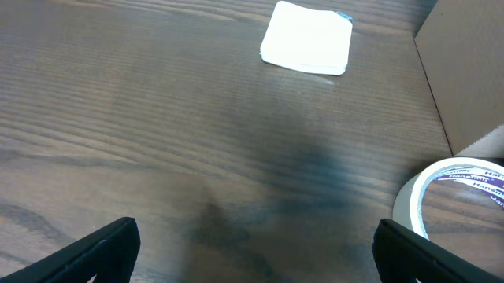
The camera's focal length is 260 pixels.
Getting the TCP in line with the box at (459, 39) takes 157mm right and 58mm up.
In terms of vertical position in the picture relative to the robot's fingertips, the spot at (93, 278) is further down.
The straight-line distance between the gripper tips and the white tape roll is 168mm.
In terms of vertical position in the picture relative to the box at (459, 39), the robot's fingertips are further down.
